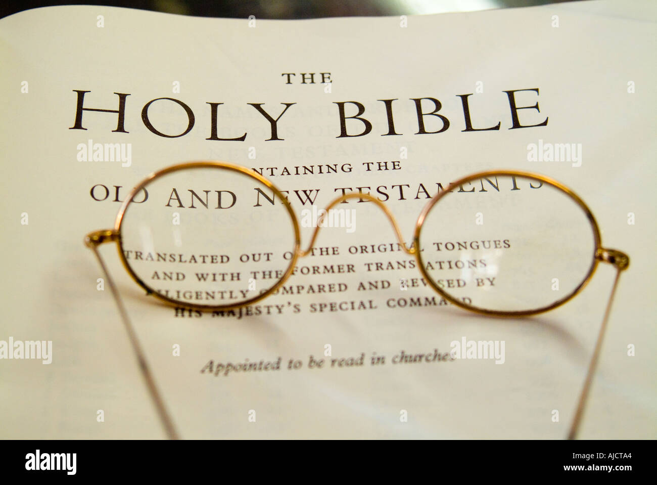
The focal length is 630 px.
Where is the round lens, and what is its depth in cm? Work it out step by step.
Pixel: (508, 244)
Opposite edges: (417, 238), (597, 246)
Size in pixels = √((597 - 417)² + (246 - 238)²) = 180 px
Physical size ≈ 4.4 cm
Distance from the camera = focal length × physical size / size in pixels = 630 × 4.4 / 180 = 15.4 cm
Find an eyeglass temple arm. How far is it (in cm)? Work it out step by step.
Pixel: (131, 334)
Opposite edges: (94, 231), (171, 438)
Size in pixels = √((171 - 94)² + (438 - 231)²) = 221 px
Physical size ≈ 4.7 cm
Distance from the camera = focal length × physical size / size in pixels = 630 × 4.7 / 221 = 13.4 cm
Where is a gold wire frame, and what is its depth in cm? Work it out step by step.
Pixel: (411, 251)
Opposite edges: (100, 263), (620, 271)
Size in pixels = √((620 - 100)² + (271 - 263)²) = 520 px
Physical size ≈ 12.2 cm
Distance from the camera = focal length × physical size / size in pixels = 630 × 12.2 / 520 = 14.8 cm
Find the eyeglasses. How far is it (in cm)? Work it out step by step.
Pixel: (447, 248)
Opposite edges: (89, 236), (628, 259)
Size in pixels = √((628 - 89)² + (259 - 236)²) = 539 px
Physical size ≈ 13.2 cm
Distance from the camera = focal length × physical size / size in pixels = 630 × 13.2 / 539 = 15.4 cm
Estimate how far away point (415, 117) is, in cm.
17.8
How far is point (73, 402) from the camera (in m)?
0.13
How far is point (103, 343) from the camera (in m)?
0.14
